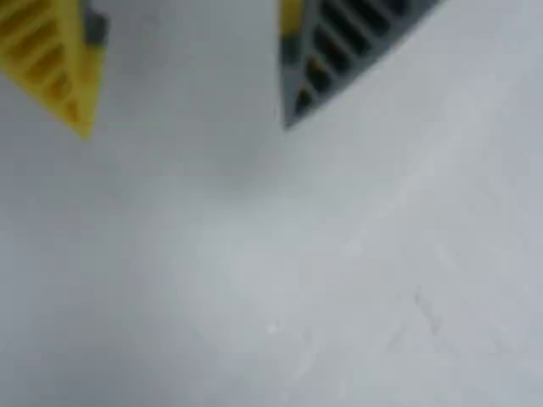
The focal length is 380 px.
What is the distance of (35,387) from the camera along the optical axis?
0.153m

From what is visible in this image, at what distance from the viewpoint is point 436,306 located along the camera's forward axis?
0.181 metres

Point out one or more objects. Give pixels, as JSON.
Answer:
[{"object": "sheet", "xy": [297, 281]}]

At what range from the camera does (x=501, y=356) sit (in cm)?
18.0

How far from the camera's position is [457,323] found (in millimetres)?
181

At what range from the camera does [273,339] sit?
0.168 m

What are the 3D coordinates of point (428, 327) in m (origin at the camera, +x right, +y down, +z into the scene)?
(0.073, 0.057, 0.178)

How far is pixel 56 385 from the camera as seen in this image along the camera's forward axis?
154mm

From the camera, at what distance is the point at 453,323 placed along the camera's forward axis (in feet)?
0.592

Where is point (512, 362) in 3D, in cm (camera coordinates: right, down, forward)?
(11.4, 7.5, 18.0)

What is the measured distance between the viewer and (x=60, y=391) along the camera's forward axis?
0.154 m
